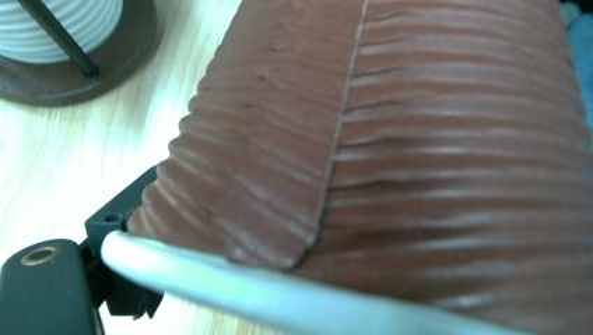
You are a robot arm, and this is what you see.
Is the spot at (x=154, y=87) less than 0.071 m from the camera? No
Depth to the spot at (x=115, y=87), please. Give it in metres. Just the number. 0.17
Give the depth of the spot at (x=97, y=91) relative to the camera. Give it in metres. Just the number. 0.16
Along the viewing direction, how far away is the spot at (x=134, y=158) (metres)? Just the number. 0.16
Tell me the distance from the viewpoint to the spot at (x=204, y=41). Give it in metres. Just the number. 0.19
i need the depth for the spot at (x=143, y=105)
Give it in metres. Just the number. 0.17
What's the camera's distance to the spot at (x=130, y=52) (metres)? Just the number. 0.17
